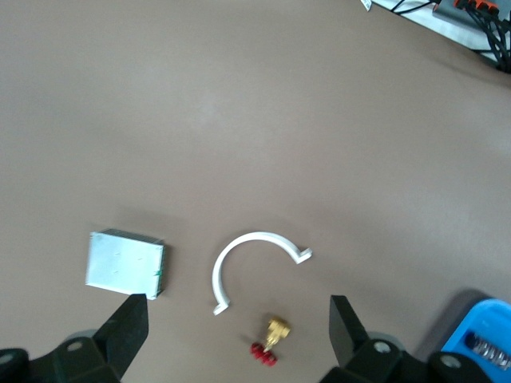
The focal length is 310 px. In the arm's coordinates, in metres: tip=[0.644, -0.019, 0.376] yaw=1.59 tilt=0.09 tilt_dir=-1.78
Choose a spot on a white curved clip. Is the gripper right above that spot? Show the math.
White curved clip: pixel (299, 255)
Spot straight below the gripper: (272, 216)
Error right in the image: about 0.045 m
Error up in the image: about -0.065 m
Image right, in the arm's axes = (cos(yaw), sin(yaw)) = (cos(1.59), sin(1.59)) = (-0.019, 1.000)
Image up, in the arm's axes = (-sin(yaw), cos(yaw)) = (-1.000, -0.019)
Move = error right * image right + error up * image up = 0.045 * (-0.019, 1.000) + (-0.065) * (-1.000, -0.019) = (0.064, 0.046) m
Goal = tip + move = (0.644, -0.019) + (0.064, 0.046) = (0.708, 0.027) m
Distance to move = sqrt(0.064^2 + 0.046^2) = 0.079 m
Lined up (within 0.02 m)? 0.079 >= 0.02, so no
